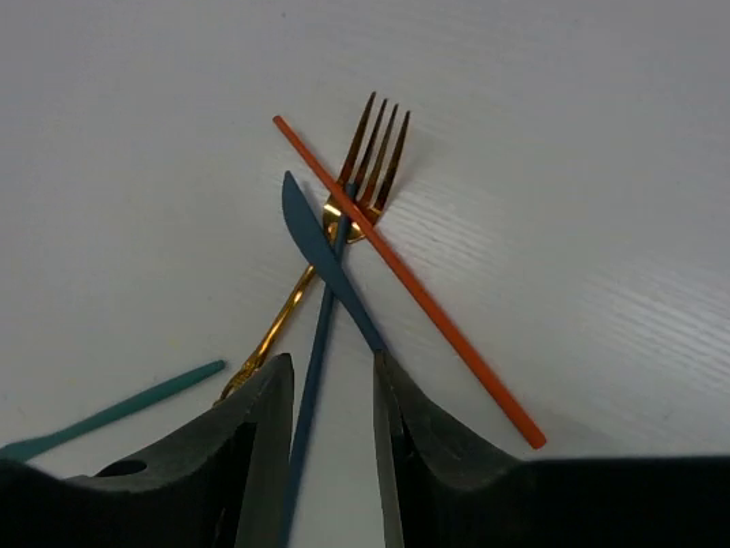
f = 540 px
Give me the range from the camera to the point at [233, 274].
Maybe 265 millimeters.

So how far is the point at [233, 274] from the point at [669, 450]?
~204 millimeters

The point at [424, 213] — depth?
Estimated at 241 millimeters.

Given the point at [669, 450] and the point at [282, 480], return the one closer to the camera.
That's the point at [282, 480].

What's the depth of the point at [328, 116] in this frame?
The depth is 256 millimeters.

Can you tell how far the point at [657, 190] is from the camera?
Estimated at 217 millimeters.

